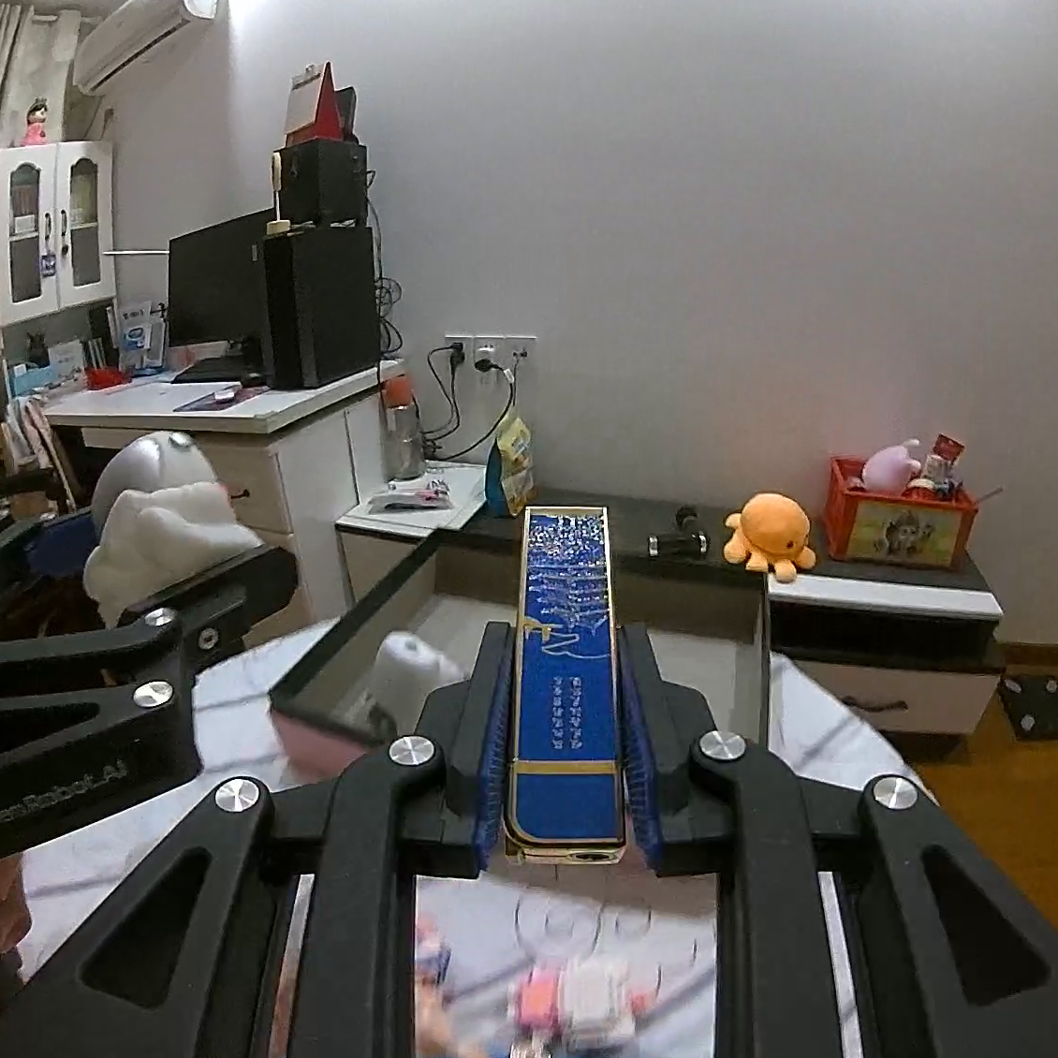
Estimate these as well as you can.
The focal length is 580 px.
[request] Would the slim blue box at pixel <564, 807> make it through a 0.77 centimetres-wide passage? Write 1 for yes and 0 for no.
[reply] 0
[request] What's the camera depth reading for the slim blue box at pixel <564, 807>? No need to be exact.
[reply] It's about 8 centimetres away.
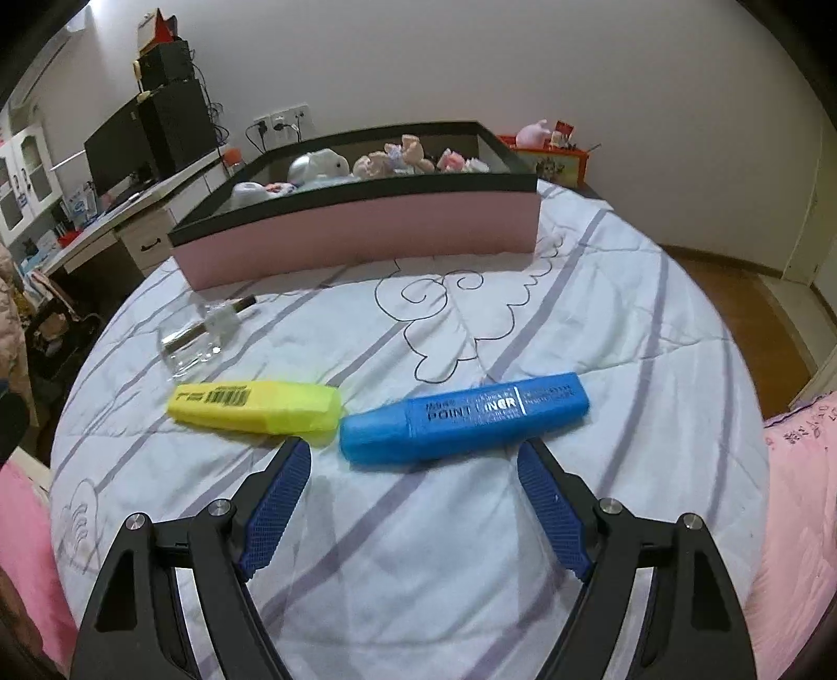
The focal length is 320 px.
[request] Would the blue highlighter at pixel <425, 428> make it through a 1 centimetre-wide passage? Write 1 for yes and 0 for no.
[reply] 0
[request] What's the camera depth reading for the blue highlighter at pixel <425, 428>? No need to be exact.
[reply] It's about 12 centimetres away.
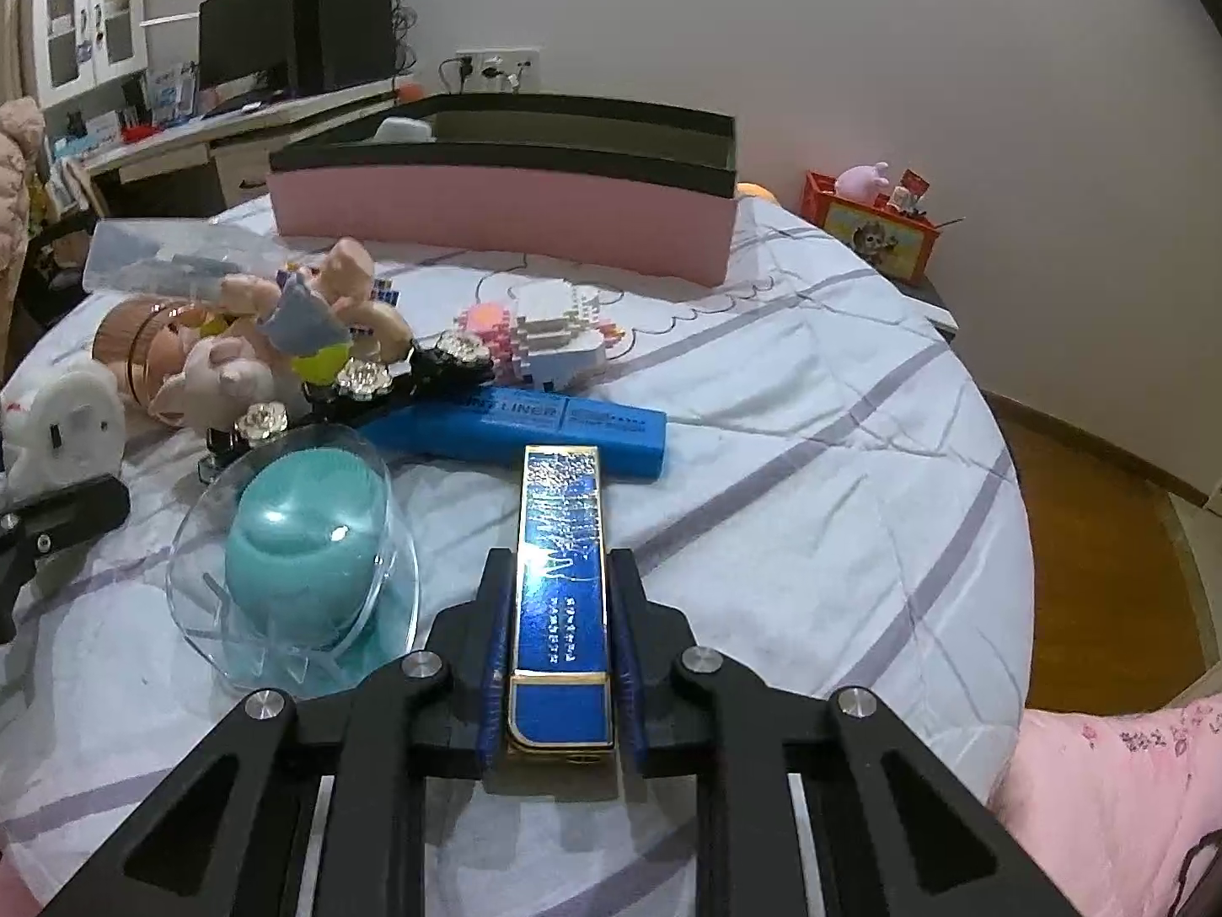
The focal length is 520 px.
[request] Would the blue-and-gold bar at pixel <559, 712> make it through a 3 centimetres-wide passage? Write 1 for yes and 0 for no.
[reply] 1
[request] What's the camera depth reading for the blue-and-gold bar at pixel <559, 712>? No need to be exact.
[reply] It's about 8 centimetres away.
